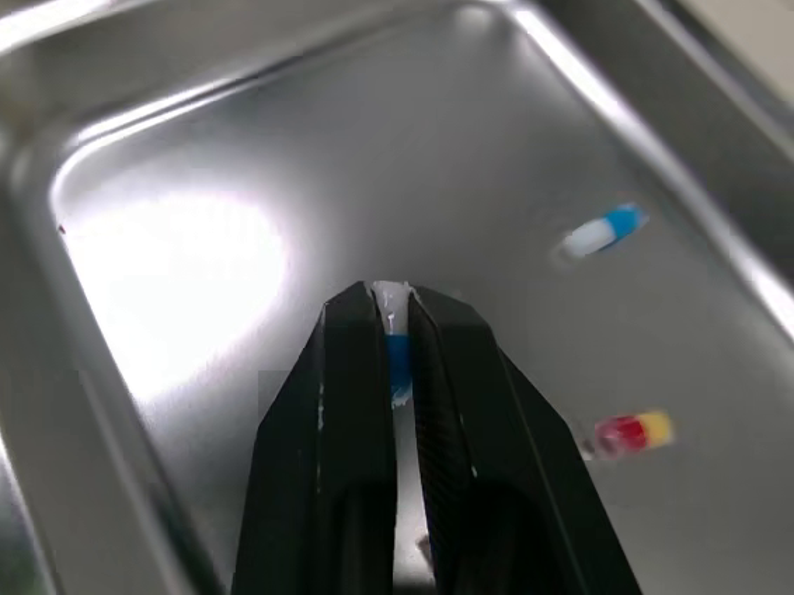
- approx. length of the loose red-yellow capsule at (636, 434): 19 millimeters.
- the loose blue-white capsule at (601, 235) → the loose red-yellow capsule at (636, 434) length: 52 millimeters.
